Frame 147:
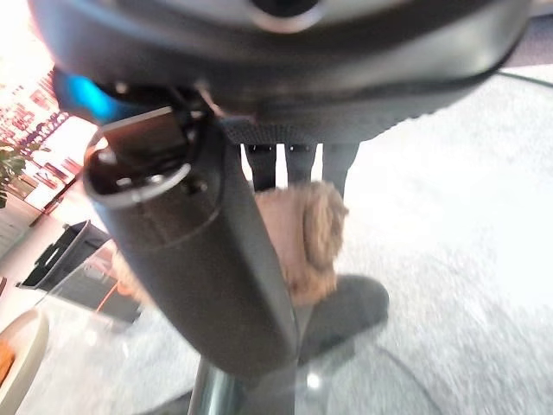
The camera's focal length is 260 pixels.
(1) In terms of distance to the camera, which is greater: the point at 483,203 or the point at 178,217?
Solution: point at 483,203
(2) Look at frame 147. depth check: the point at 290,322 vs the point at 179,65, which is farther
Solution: point at 290,322
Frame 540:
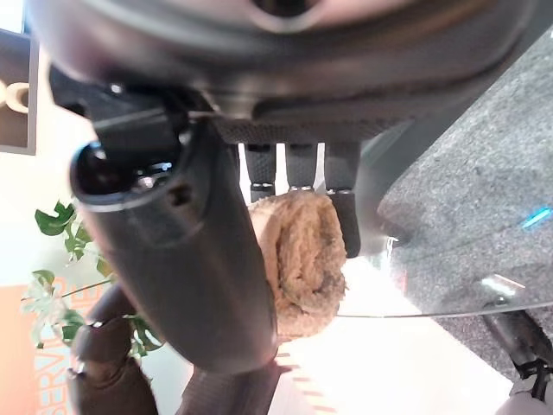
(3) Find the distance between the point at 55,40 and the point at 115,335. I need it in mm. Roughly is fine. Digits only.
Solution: 195
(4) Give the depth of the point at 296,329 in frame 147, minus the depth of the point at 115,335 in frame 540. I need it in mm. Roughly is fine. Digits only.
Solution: -76
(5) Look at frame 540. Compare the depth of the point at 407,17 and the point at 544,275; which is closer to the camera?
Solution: point at 407,17
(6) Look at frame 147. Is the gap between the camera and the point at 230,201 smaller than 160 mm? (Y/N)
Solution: Y
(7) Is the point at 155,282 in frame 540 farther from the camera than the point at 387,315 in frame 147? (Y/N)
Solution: N
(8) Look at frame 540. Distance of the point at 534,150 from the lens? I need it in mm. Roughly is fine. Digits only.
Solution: 462
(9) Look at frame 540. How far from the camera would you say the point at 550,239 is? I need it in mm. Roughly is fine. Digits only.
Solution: 443
